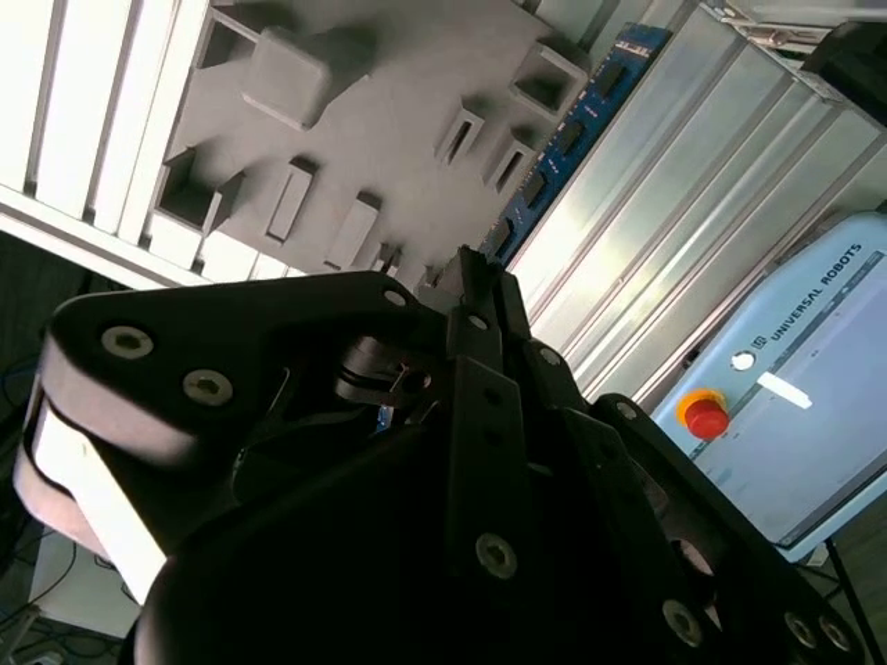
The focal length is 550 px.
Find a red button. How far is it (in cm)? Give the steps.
Pixel: (707, 419)
Opposite edges: (706, 399), (706, 438)
Size in pixels = 438 - 399 = 39 px
True size ≈ 2.9 cm
Depth = focal length × true size / size in pixels = 550 × 2.9 / 39 = 40.9 cm
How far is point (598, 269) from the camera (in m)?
0.396
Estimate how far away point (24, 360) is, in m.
1.437
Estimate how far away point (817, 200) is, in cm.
36.7
